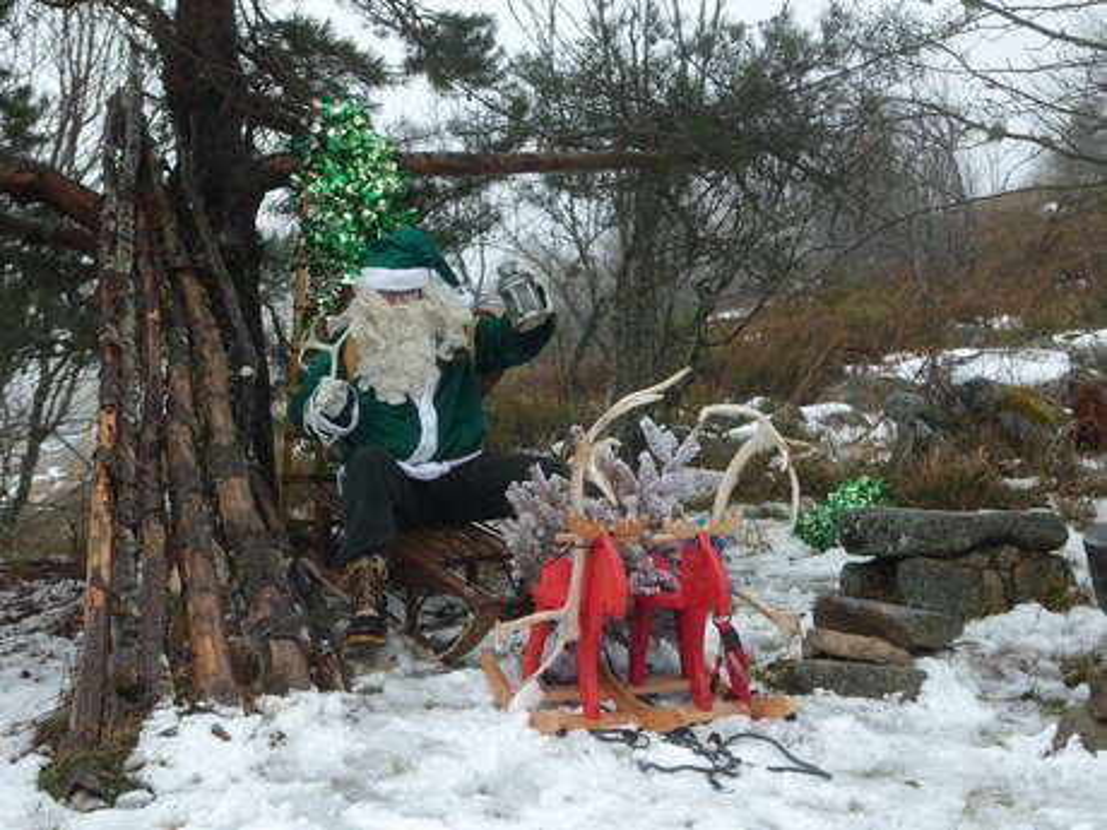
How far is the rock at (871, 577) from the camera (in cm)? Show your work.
Endpoints: (838, 580), (896, 580)
Real size ≈ 24.7 cm
Size in the image = 896 − 838 = 58 px
Focal length ≈ 1100 px
Depth = focal length × real size / size in the image = 1100 × 24.7 / 58 = 468.4 cm
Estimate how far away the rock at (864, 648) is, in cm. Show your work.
Endpoints: (803, 643), (913, 656)
Real size ≈ 36.7 cm
Size in the image = √((913 − 803)² + (656 − 643)²) = 111 px
Depth = focal length × real size / size in the image = 1100 × 36.7 / 111 = 363.7 cm
